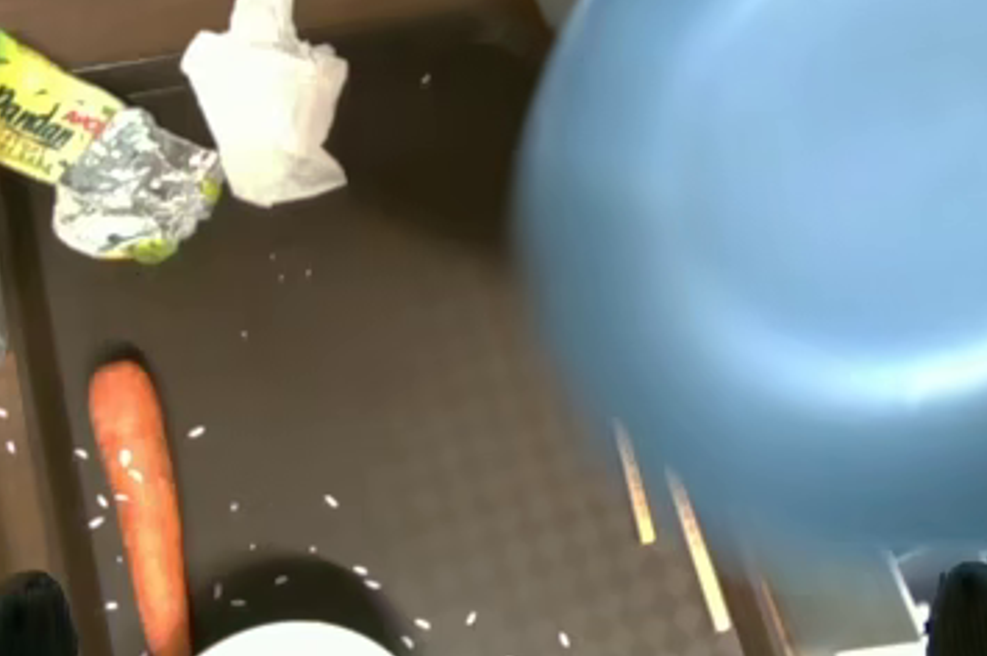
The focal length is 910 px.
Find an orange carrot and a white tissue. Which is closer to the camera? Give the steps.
Orange carrot: at (120, 390), depth ≈ 38.6 cm
White tissue: at (268, 82), depth ≈ 44.2 cm
Depths: 38.6 < 44.2
Closer: orange carrot
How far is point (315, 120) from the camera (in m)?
0.448
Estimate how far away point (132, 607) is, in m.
0.385
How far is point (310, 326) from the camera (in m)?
0.437
